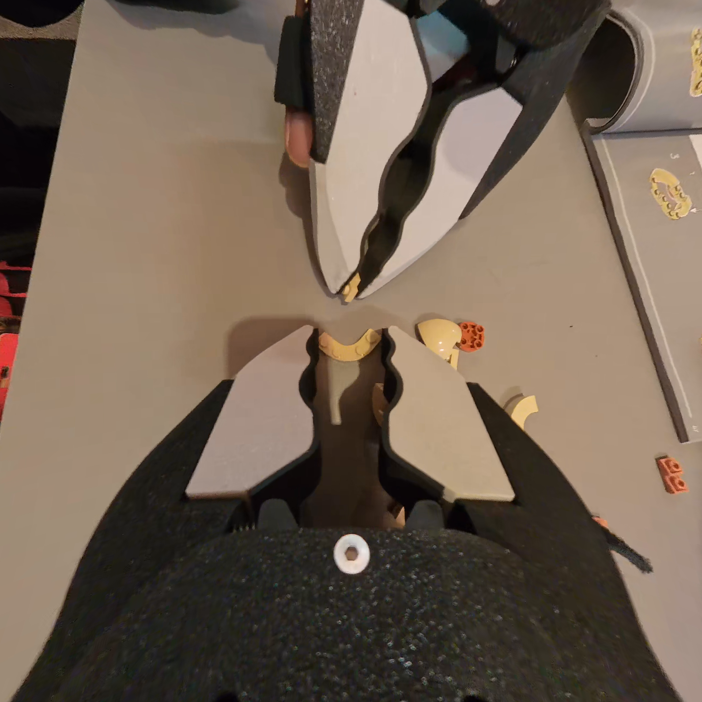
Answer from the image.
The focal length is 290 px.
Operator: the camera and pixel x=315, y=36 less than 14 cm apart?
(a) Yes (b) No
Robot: (a)
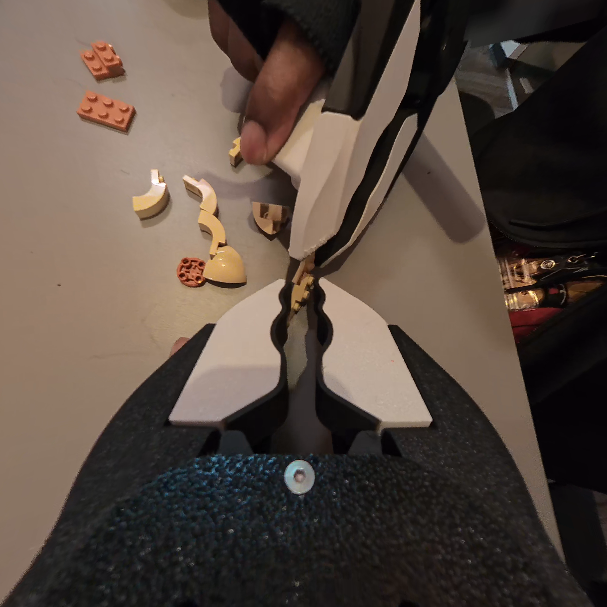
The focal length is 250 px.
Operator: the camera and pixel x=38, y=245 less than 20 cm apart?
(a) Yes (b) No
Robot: (a)
